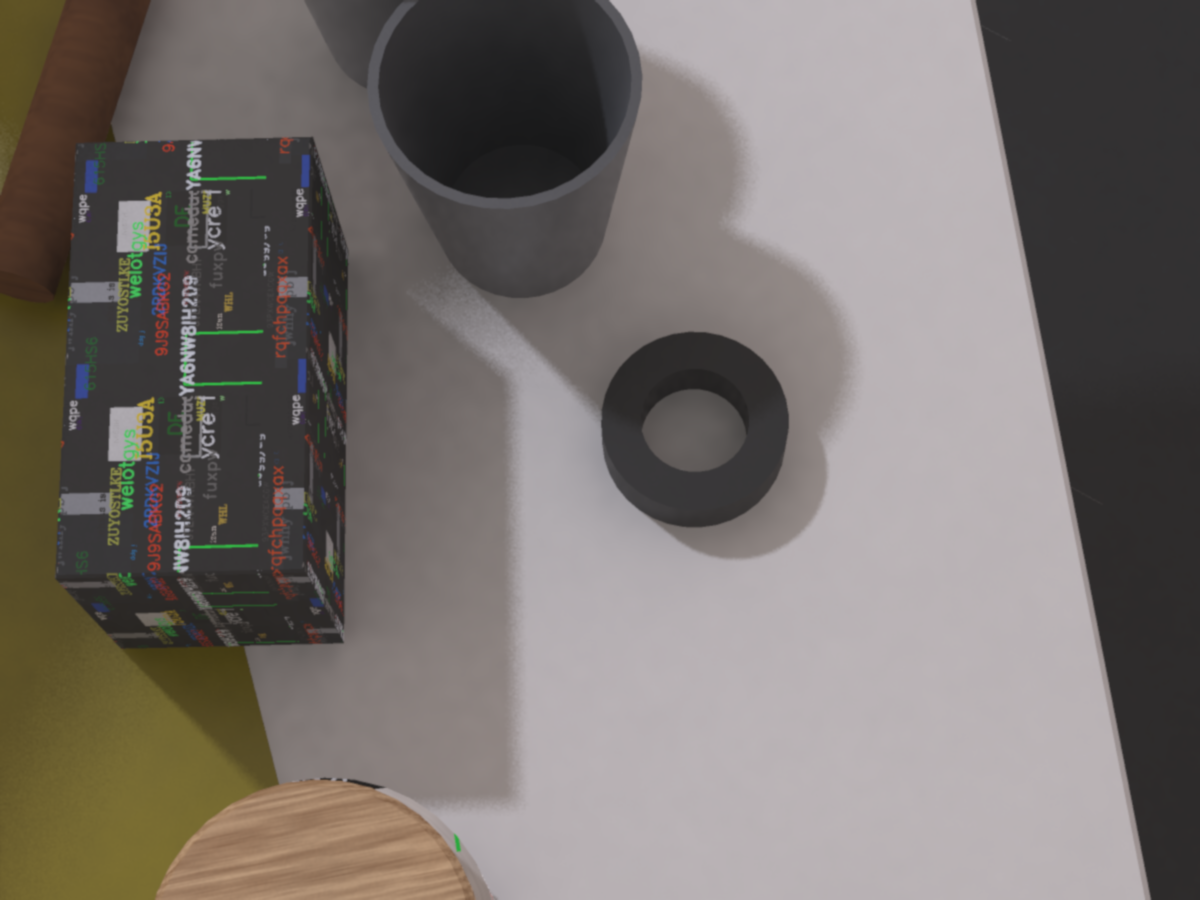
Question: What distance is the box at <205, 395> from the camera at?
1: 4528mm
2: 2375mm
3: 653mm
4: 1246mm
Answer: 3: 653mm

Question: Camera distance of the spot at pixel <917, 220>?
1: 757mm
2: 1509mm
3: 537mm
4: 1069mm
Answer: 1: 757mm

Question: Give me the range from the camera to the cup at <509, 130>.
1: 1234mm
2: 755mm
3: 2017mm
4: 3298mm
Answer: 2: 755mm

Question: If I'm looking through this camera, how far away is the spot at pixel <431, 724>?
1: 713mm
2: 438mm
Answer: 1: 713mm

Question: How much distance separates the camera from the spot at pixel <651, 188>?
1: 762mm
2: 87mm
3: 370mm
4: 180mm
Answer: 1: 762mm

